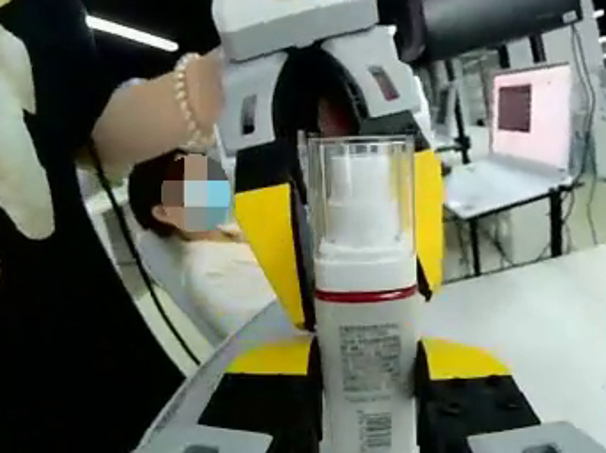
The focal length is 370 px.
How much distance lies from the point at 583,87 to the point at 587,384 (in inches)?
161.09

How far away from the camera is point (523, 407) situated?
6.5 cm

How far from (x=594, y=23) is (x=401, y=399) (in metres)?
5.117

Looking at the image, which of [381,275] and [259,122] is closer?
[381,275]

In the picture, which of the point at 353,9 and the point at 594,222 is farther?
the point at 594,222

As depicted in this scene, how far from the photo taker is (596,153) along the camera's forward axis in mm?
2858

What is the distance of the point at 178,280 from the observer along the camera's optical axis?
2.476 ft

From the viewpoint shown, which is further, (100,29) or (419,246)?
(100,29)

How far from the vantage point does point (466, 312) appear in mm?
544

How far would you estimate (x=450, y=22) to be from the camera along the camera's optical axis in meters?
0.803

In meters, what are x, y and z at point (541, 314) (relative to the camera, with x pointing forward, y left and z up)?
(0.467, -0.344, -0.143)

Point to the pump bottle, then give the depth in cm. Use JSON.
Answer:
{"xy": [362, 324], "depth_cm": 9.8}

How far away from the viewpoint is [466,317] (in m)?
0.530

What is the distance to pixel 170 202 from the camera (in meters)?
0.769

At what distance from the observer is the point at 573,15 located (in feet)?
1.300

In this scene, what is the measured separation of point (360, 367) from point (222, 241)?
2.593 feet

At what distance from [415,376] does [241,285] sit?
686mm

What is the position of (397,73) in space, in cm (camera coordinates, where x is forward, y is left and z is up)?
(14.8, -4.0, 6.6)
